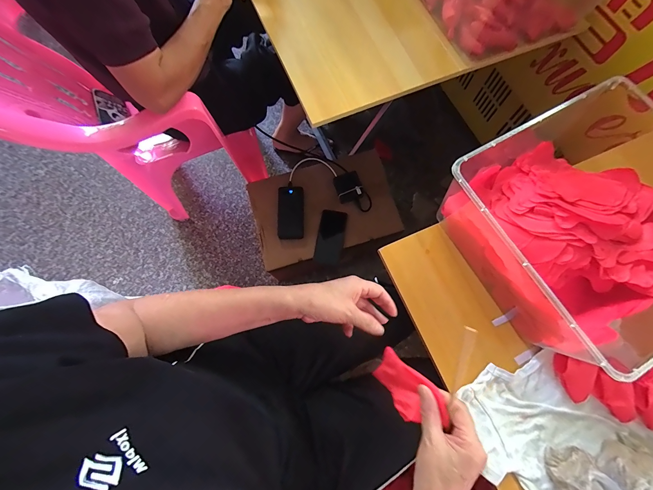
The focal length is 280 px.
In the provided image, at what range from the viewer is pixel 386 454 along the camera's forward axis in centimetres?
45.9

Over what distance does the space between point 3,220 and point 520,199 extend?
5.315 ft

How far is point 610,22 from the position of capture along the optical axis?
0.554m

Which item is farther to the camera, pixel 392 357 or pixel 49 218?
pixel 49 218

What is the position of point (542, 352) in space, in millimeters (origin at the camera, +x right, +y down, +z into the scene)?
(331, 165, 434)

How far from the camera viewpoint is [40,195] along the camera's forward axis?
1.077 meters

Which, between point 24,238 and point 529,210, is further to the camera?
point 24,238

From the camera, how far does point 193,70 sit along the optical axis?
0.518m

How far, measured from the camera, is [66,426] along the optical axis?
176 millimetres

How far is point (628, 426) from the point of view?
0.407 meters

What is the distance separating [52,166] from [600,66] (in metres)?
1.743

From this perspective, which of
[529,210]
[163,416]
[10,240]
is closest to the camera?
[163,416]

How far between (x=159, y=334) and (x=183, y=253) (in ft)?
2.407

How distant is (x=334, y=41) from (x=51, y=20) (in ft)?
1.495

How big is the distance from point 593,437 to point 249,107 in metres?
0.921

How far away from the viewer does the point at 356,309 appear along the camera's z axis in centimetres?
35.8

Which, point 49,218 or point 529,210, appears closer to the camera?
point 529,210

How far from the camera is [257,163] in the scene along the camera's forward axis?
0.884 meters

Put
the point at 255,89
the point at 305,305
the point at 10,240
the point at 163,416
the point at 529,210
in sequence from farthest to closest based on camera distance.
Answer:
the point at 10,240
the point at 255,89
the point at 529,210
the point at 305,305
the point at 163,416

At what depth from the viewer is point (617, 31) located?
55.1 cm

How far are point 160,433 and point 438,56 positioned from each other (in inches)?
26.91

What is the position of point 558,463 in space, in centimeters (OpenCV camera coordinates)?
(32.0, 30.1, 39.0)

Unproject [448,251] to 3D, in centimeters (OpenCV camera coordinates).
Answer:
(20.6, 1.2, 47.7)
